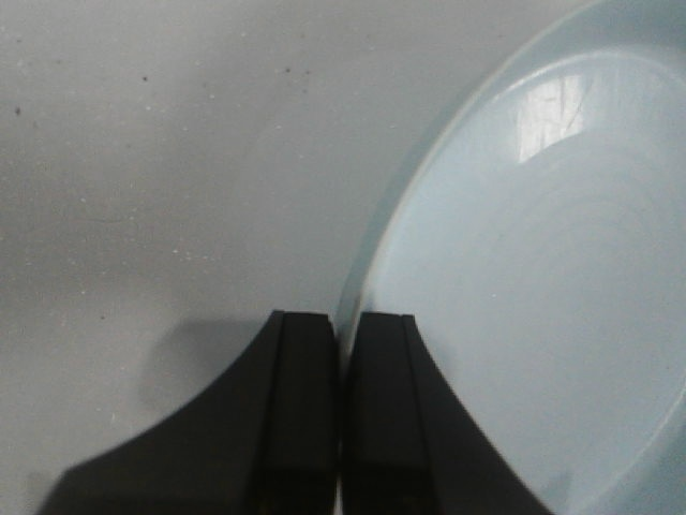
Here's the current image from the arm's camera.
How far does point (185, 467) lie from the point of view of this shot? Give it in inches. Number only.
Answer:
2.5
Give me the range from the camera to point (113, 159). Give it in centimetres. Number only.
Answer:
14.1
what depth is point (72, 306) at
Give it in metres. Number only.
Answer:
0.144
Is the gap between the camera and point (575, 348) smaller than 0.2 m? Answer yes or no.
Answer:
Yes.
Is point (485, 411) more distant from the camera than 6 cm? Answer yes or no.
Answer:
Yes.
